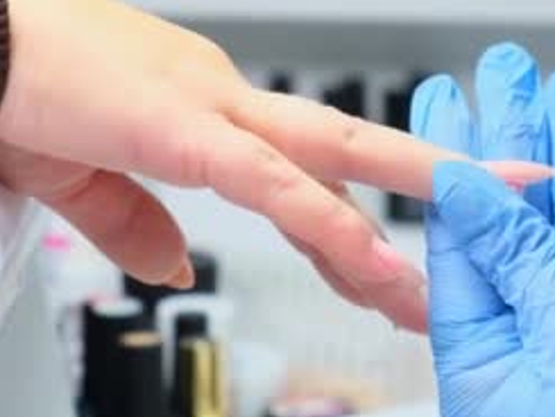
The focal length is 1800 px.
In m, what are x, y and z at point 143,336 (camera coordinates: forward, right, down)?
(0.99, -0.07, 0.07)

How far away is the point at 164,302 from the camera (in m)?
1.08

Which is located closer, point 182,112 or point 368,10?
point 182,112

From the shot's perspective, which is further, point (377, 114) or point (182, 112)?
point (377, 114)

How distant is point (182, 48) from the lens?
22.1 inches

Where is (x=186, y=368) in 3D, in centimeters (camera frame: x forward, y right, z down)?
(100, -5, 9)

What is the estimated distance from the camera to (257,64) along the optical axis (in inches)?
62.0

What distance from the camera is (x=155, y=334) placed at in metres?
1.02

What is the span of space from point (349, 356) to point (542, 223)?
55 centimetres

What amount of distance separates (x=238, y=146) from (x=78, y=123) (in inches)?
1.9

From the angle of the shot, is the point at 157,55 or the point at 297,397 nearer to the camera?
the point at 157,55

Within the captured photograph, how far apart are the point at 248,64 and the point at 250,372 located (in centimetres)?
57

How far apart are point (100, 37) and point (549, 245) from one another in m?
0.17

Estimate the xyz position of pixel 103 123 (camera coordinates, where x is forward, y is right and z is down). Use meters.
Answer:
(0.53, -0.05, -0.03)

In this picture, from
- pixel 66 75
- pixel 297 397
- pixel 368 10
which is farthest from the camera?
pixel 368 10

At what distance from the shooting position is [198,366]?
1.00 metres

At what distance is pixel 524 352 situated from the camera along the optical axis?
601 mm

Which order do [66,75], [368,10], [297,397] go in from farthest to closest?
1. [368,10]
2. [297,397]
3. [66,75]

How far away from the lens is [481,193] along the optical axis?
0.58 metres

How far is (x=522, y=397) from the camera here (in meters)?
0.59

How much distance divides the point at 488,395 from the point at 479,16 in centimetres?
90

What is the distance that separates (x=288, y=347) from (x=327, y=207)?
61 cm

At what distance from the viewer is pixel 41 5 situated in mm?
532
